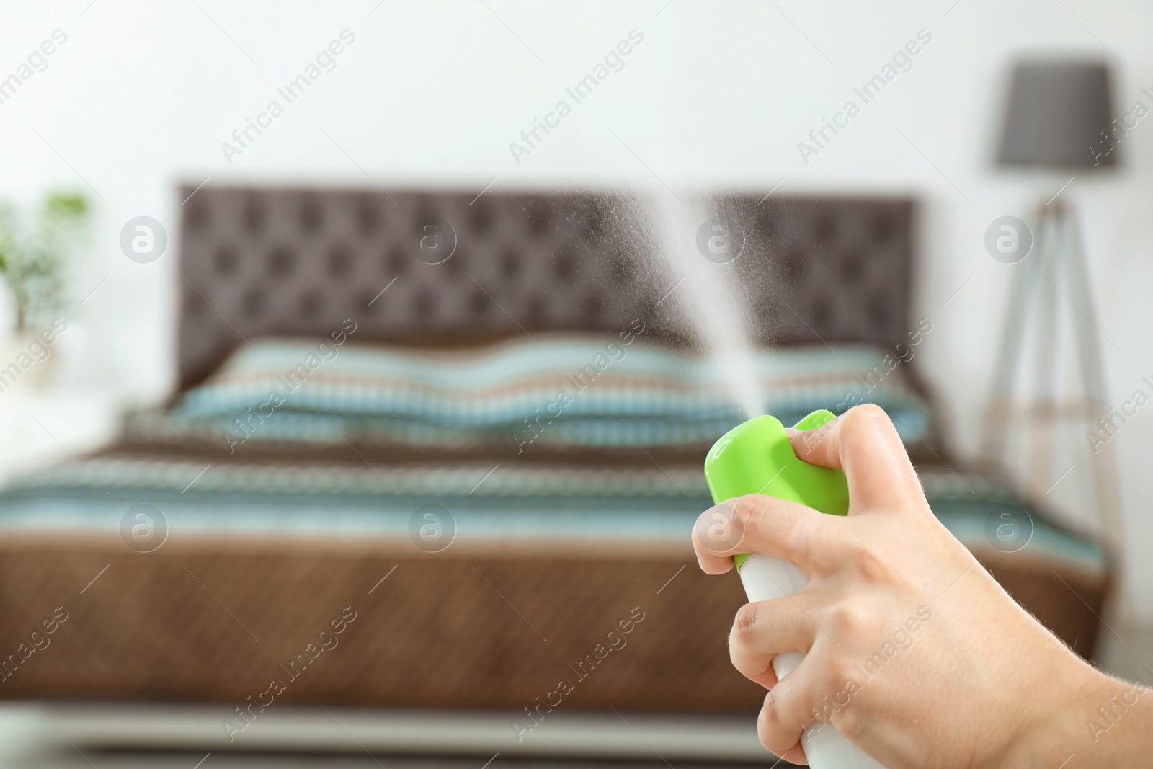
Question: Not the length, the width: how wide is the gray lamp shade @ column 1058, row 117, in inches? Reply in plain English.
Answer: The estimated width of the gray lamp shade @ column 1058, row 117 is 13.0 in.

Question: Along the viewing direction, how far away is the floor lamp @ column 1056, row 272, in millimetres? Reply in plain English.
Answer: The depth of the floor lamp @ column 1056, row 272 is 3802 mm.

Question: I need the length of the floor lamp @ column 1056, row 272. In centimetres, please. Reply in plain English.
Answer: In real life, the floor lamp @ column 1056, row 272 is about 131.7 cm long.

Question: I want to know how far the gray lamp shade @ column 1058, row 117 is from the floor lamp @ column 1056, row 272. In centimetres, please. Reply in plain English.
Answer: A straight line from the gray lamp shade @ column 1058, row 117 to the floor lamp @ column 1056, row 272 would be 45.8 cm long.

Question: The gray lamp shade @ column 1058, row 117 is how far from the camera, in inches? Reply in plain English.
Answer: The camera sees the gray lamp shade @ column 1058, row 117 at a depth of 139.7 in.

